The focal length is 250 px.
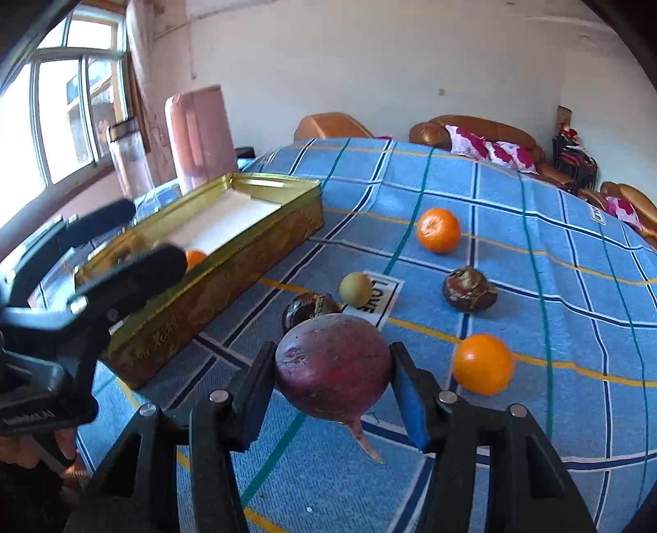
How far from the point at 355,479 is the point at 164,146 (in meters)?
2.522

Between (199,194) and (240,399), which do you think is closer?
(240,399)

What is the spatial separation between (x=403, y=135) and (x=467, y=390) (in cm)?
279.1

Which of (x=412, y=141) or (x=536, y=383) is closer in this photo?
(x=536, y=383)

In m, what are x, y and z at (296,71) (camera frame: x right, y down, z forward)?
(-0.330, -1.976, 1.723)

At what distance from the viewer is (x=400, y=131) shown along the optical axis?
2.259 m

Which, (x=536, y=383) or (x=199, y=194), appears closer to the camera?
(x=536, y=383)

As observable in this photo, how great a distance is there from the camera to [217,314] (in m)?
0.197

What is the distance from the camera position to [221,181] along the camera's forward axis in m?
0.351

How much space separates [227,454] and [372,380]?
5.9cm

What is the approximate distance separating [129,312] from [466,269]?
20.7cm

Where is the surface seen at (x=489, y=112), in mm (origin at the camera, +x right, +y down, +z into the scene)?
(1932, -2077, 2096)

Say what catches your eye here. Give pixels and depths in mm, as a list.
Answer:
- small pale yellow round fruit (355, 289): 185 mm
- bright orange mandarin (483, 363): 116 mm
- dark shrivelled fruit (306, 308): 156 mm
- bench (506, 307): 177 mm

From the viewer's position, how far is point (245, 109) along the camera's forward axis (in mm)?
1889

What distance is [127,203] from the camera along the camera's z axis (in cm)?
11.9

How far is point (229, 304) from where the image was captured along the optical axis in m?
0.206

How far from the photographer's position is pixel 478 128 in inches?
79.68

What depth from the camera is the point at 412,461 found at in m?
0.104
